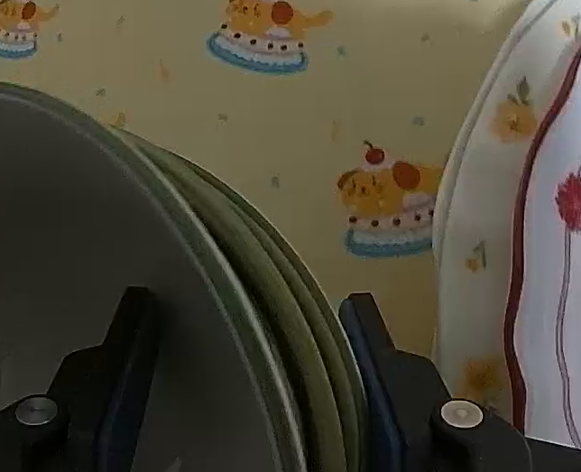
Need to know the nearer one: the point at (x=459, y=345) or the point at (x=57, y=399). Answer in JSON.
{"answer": "point at (x=57, y=399)"}
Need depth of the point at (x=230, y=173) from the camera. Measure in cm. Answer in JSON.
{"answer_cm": 18.2}
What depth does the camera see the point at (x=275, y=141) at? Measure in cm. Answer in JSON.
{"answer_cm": 18.1}
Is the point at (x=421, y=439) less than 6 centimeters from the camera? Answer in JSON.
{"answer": false}
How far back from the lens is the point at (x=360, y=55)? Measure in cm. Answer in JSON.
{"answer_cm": 17.9}
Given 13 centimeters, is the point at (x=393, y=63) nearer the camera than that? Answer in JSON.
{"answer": false}
